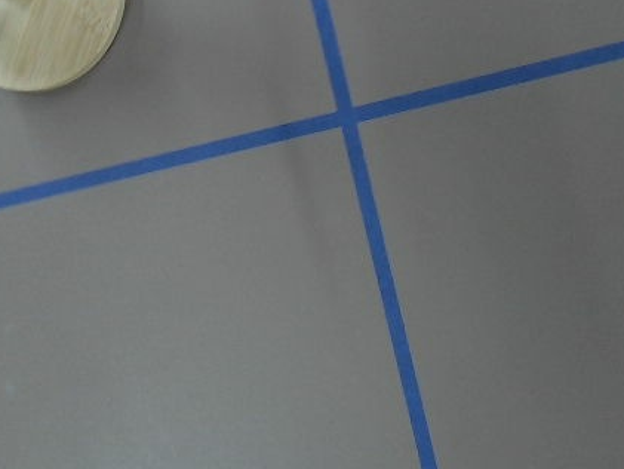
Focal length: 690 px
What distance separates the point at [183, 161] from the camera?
440 millimeters from the camera.

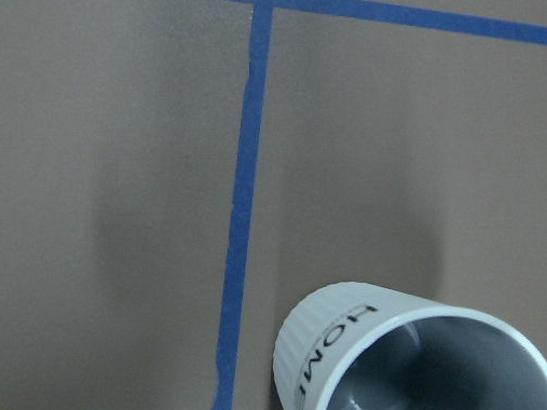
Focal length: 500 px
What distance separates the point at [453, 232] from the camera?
261 millimeters from the camera.

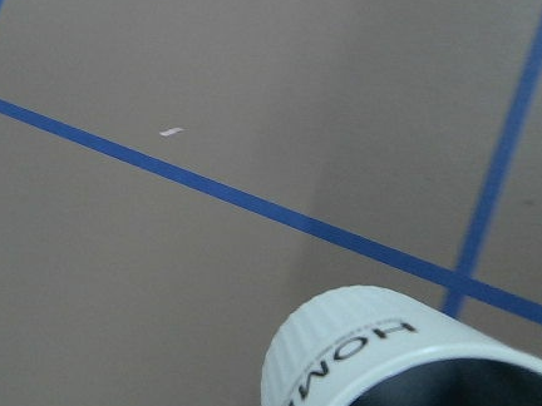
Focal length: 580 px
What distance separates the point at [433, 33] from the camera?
365 millimeters from the camera.

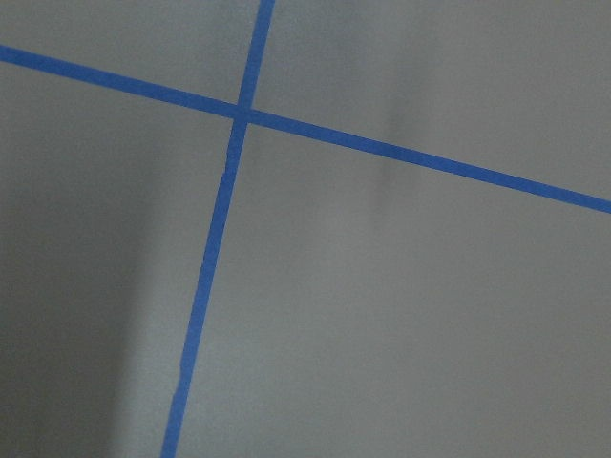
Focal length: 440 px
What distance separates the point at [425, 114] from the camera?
338 millimeters from the camera.

